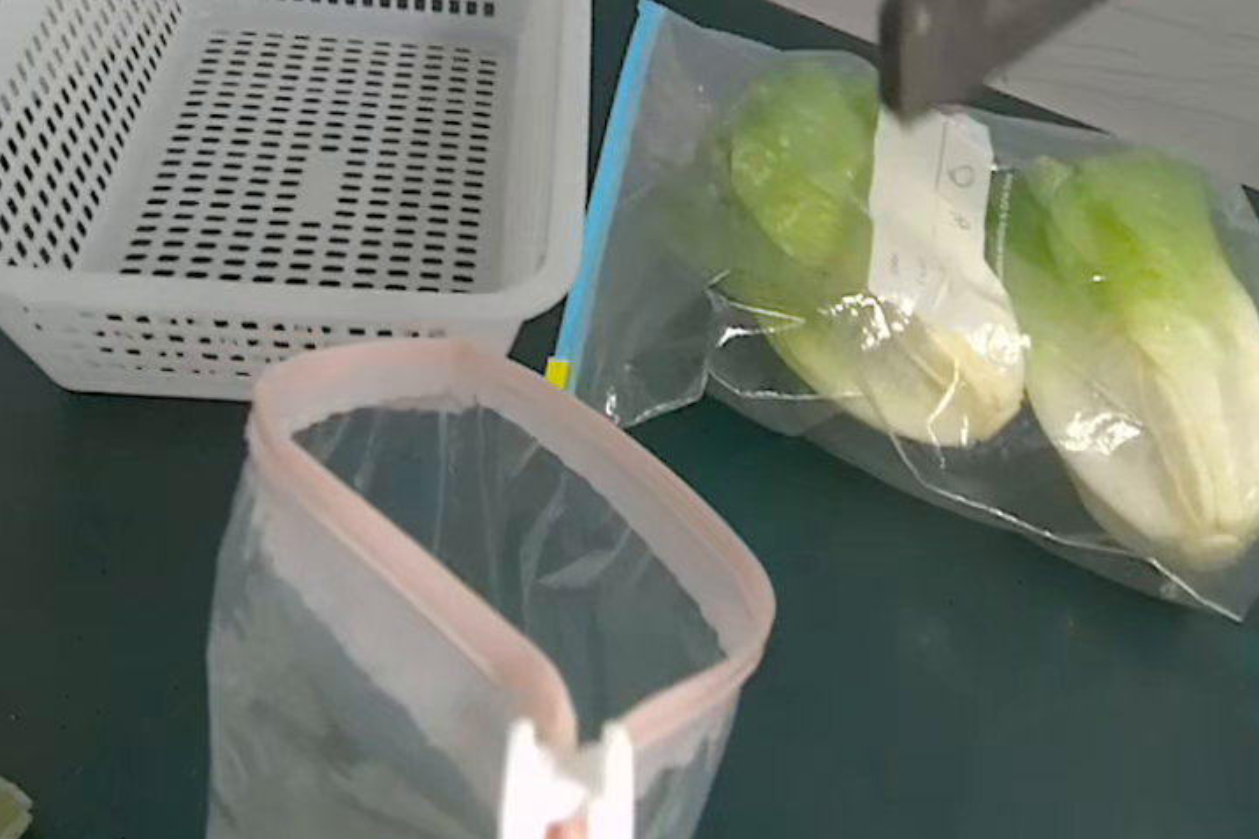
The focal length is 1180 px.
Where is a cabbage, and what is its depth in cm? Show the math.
Position in the image: (1150, 356)
Edge pixels: (1104, 153), (1193, 567)
Apparent size = √((1193 - 1104)² + (567 - 153)²) = 423 px
Real size ≈ 16.9 cm
Distance = focal length · real size / apparent size = 1180 · 16.9 / 423 = 47.1 cm
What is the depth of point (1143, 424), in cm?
46.7
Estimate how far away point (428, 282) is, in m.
0.58
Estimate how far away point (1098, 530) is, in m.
0.49
